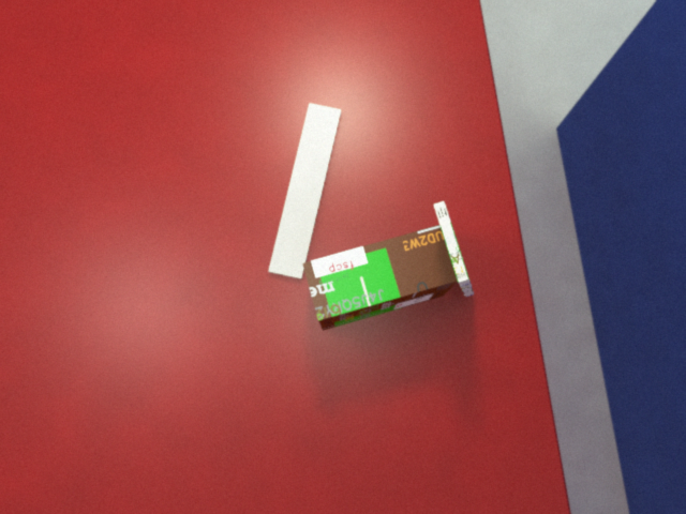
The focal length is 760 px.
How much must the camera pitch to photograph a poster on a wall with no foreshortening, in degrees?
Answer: 80°
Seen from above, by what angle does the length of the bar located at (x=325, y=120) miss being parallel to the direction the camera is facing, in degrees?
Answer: 15°
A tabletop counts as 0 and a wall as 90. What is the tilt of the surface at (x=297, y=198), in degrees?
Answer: 0°
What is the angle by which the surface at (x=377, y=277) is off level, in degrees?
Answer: 0°
